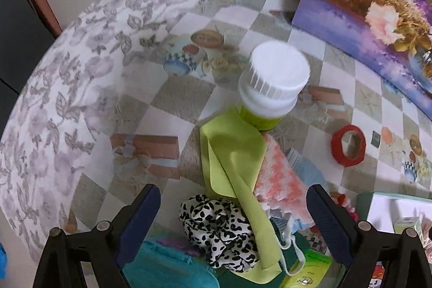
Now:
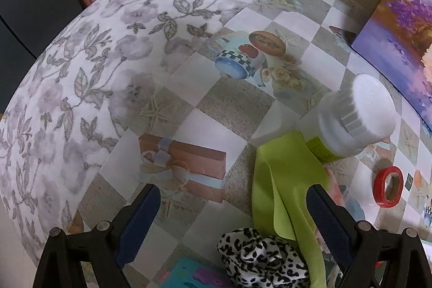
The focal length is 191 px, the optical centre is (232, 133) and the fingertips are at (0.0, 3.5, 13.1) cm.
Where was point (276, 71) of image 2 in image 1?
[215, 61]
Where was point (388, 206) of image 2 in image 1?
[353, 164]
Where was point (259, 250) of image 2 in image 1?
[206, 211]
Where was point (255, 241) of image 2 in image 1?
[204, 204]
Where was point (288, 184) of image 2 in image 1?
[226, 151]
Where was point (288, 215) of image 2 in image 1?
[227, 176]
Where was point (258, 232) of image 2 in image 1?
[206, 197]
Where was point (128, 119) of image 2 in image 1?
[101, 125]
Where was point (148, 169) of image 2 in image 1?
[119, 161]
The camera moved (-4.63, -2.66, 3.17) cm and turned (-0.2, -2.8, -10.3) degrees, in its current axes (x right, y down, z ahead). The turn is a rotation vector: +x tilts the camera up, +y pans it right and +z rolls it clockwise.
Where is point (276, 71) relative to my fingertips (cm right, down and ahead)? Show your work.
Same point in image 1: (215, 61)
Lens distortion: small
Corrected for the turn = (215, 61) rotated by (0.2, 2.8, 10.3) degrees = (237, 59)
Shift in x = 237 − 276 = -39 px
Pixels from centre = 237 − 232 = 5 px
Depth = (focal length × move right − pixels from centre × move ahead) ÷ shift = (191 × (-4.63) − 5 × 3.17) ÷ (-39) = (-884.33 − 15.85) ÷ (-39) = -900.18 ÷ (-39) = 23.1 cm
Right of the camera ≈ 5.6 cm
Down from the camera ≈ -7.9 cm
From the fingertips = (right, down, depth) − fingertips = (5.6, -7.9, 23.1) − (0.0, 3.5, 13.1) = (5.6, -11.4, 10.0) cm
Between the fingers? no
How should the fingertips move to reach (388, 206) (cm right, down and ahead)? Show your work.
Same point in image 1: (353, 164)
Lens distortion: too large to triangulate
Depth ≈ 17.1 cm
Right of the camera ≈ 20.3 cm
Down from the camera ≈ 9.4 cm
From the fingertips = (right, down, depth) − fingertips = (20.3, 9.4, 17.1) − (0.0, 3.5, 13.1) = (20.3, 5.9, 4.0) cm
Between the fingers? no
